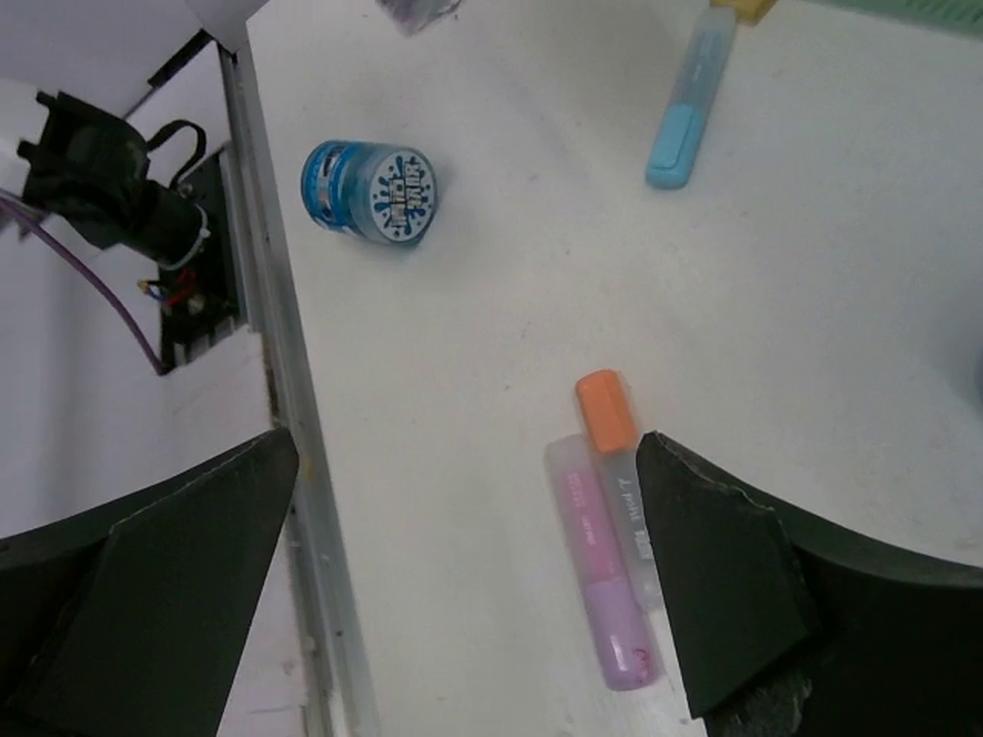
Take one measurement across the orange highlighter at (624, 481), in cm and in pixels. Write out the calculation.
True size ≈ 11.4 cm
Edge pixels: (596, 372), (657, 606)
Size in pixels = sqrt((657 - 596)^2 + (606 - 372)^2) = 242 px
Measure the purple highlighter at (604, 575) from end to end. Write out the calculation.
True size ≈ 11.7 cm
Edge pixels: (568, 438), (635, 689)
Size in pixels = sqrt((635 - 568)^2 + (689 - 438)^2) = 260 px
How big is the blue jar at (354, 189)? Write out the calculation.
True size ≈ 9.2 cm
Edge pixels: (302, 182), (436, 201)
Size in pixels = sqrt((436 - 302)^2 + (201 - 182)^2) = 135 px
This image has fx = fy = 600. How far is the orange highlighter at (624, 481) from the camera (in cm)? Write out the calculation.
Distance = focal length * true size / size in pixels = 600 * 11.4 / 242 = 28.3 cm
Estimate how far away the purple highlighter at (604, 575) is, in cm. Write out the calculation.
Distance = focal length * true size / size in pixels = 600 * 11.7 / 260 = 27.0 cm
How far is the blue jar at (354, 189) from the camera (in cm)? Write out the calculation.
Distance = focal length * true size / size in pixels = 600 * 9.2 / 135 = 40.9 cm
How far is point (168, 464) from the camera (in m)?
0.477
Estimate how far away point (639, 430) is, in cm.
30.4
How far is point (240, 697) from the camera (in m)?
0.364
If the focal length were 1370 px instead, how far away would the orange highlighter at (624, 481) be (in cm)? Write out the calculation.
Distance = focal length * true size / size in pixels = 1370 * 11.4 / 242 = 64.5 cm
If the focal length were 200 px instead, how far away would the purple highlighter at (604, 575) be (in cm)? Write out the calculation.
Distance = focal length * true size / size in pixels = 200 * 11.7 / 260 = 9.0 cm
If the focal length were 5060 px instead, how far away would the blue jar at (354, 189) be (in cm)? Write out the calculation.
Distance = focal length * true size / size in pixels = 5060 * 9.2 / 135 = 344.8 cm
